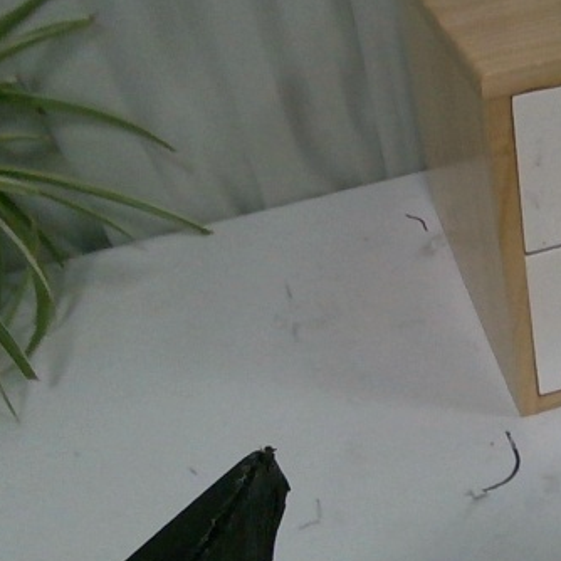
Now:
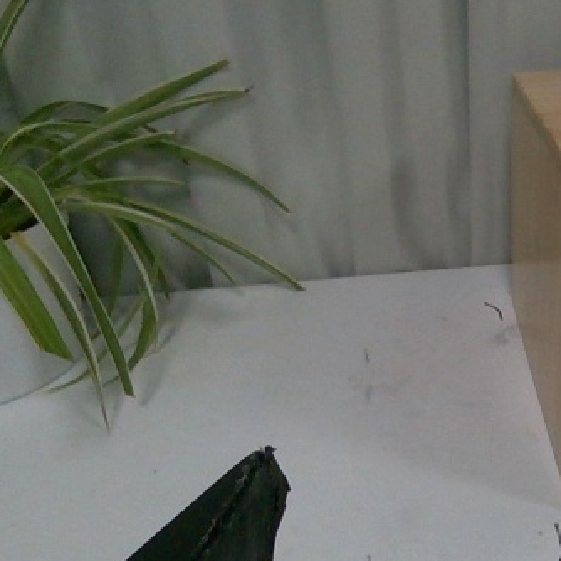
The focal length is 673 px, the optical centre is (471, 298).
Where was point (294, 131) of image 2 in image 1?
[160, 58]
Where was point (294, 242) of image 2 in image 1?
[190, 183]
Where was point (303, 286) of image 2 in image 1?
[210, 229]
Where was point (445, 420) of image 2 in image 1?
[380, 345]
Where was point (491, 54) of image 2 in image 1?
out of view
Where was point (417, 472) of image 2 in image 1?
[357, 404]
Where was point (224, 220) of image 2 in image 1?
[105, 171]
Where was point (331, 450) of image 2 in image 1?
[264, 398]
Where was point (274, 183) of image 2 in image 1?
[152, 121]
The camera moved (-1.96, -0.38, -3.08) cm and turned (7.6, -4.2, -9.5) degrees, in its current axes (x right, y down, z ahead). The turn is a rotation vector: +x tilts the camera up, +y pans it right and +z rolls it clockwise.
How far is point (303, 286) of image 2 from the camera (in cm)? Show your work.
Same point in image 1: (210, 229)
Lens distortion: small
Without the rotation = (210, 229) rotated by (-7.6, 4.2, 9.5) degrees = (274, 282)
Disparity in x = 274 - 303 = -29 px
Pixels from centre = 274 - 471 = -197 px
Depth = (focal length × move right - pixels from centre × move ahead) / disparity = (673 × (-1.96) - (-197) × (-3.08)) / (-29) = (-1319.08 - 606.76) / (-29) = -1925.84 / (-29) = 66.4 cm
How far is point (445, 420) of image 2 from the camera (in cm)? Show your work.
Same point in image 1: (380, 345)
Lens distortion: small
Without the rotation = (380, 345) rotated by (-7.6, 4.2, 9.5) degrees = (415, 423)
Disparity in x = 415 - 445 = -30 px
Pixels from centre = 415 - 471 = -56 px
Depth = (focal length × move right - pixels from centre × move ahead) / disparity = (673 × (-1.96) - (-56) × (-3.08)) / (-30) = (-1319.08 - 172.48) / (-30) = -1491.56 / (-30) = 49.7 cm
